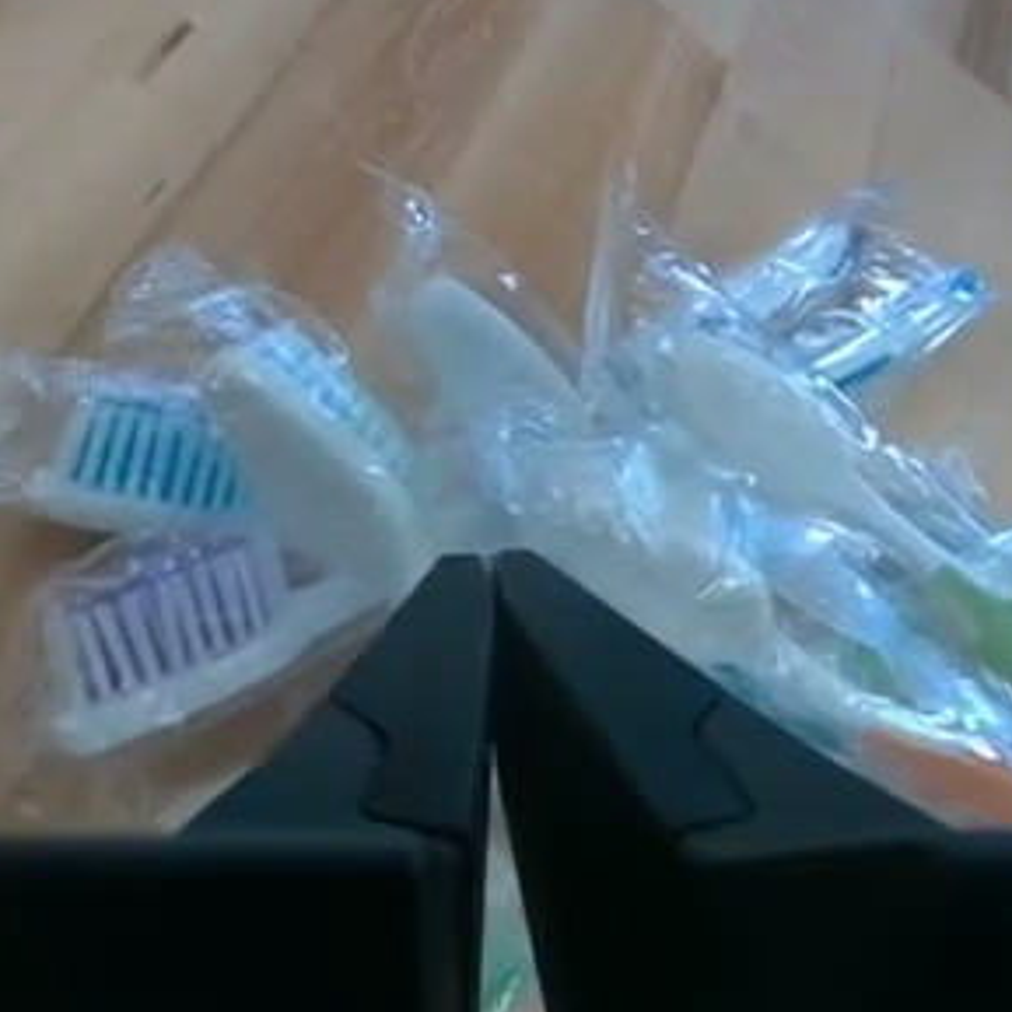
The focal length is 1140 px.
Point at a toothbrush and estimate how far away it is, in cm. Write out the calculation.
Position in the image: (169, 632)
Endpoints: (155, 540), (232, 693)
Size in the image = √((232 - 155)² + (693 - 540)²) = 171 px
True size ≈ 1.9 cm
Distance = focal length · true size / size in the image = 1140 · 1.9 / 171 = 12.7 cm
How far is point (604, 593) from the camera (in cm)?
12.1
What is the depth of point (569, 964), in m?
0.08
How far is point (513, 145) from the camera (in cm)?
21.6
